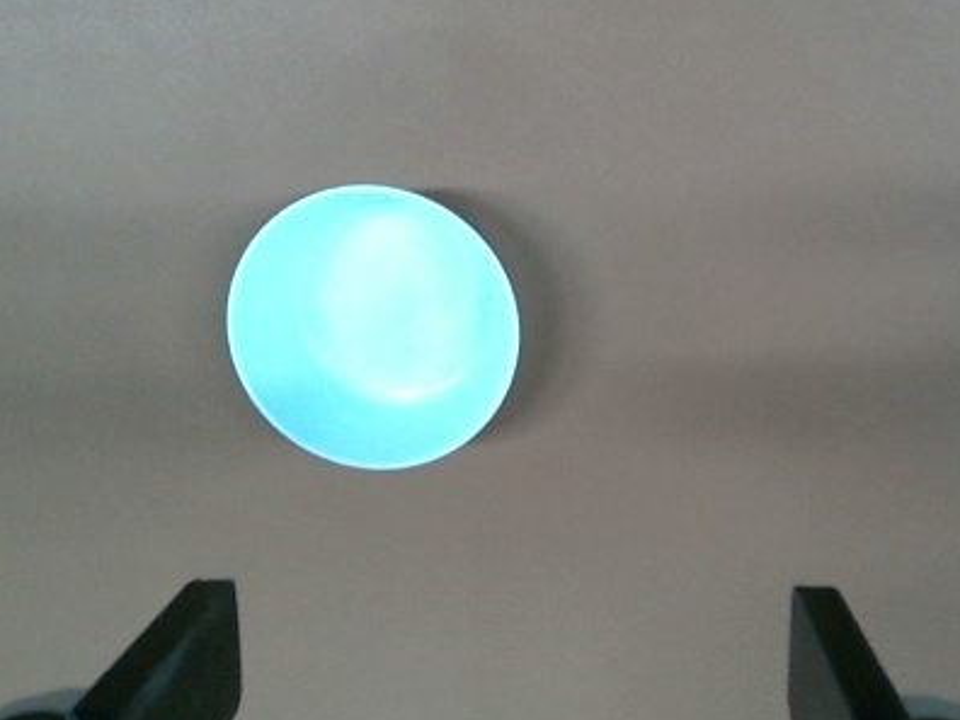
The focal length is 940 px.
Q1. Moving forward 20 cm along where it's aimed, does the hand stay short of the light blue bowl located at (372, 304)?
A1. Yes

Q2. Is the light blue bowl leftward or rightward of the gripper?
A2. left

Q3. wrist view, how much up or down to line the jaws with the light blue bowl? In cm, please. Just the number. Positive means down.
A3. -1.4

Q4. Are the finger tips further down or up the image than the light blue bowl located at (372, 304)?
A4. Down

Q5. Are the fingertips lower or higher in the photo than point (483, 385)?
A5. Lower

